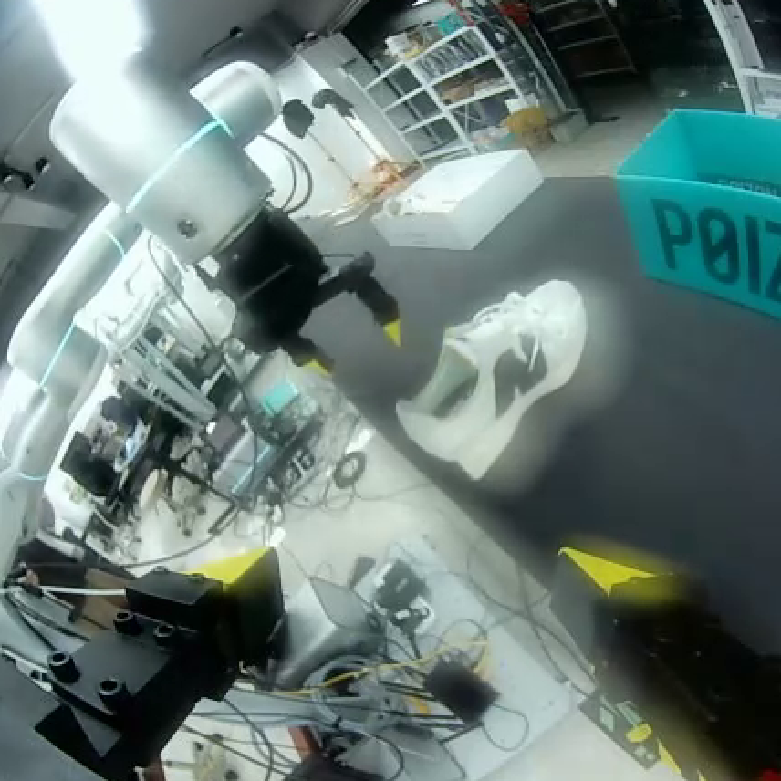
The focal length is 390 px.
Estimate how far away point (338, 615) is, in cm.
101.2
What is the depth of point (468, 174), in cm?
78.4
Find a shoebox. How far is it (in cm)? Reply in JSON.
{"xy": [460, 199], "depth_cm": 70.0}
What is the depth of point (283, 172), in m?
3.869
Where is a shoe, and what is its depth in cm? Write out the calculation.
Location: (510, 356)
Endpoints: (452, 327), (535, 401)
Size in pixels = √((535 − 452)² + (401 − 327)²) = 111 px
True size ≈ 12.4 cm
Distance from the camera = focal length × true size ÷ size in pixels = 390 × 12.4 ÷ 111 = 43.6 cm
